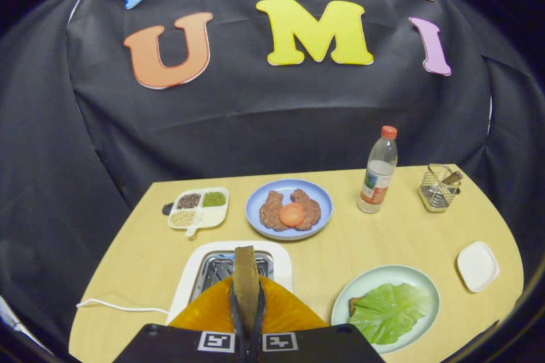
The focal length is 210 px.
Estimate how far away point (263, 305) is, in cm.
9.5
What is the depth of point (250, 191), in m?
0.589
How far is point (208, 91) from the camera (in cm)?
59.1
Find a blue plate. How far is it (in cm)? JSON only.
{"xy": [284, 186], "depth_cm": 55.9}
